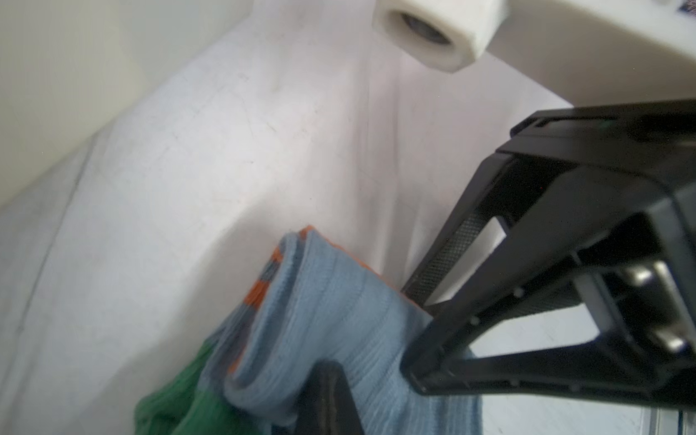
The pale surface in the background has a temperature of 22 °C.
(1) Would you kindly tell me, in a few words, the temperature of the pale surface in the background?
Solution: 22 °C
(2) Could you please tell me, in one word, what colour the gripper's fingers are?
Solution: Black
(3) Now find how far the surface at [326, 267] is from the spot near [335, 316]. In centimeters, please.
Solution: 1.5
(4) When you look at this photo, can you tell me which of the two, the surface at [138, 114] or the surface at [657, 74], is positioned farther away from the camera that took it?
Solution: surface at [138, 114]
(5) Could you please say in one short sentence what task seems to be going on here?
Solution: A gripper seems to be grasping or handling folded fabric.
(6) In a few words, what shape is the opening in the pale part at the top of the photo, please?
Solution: Round or oval
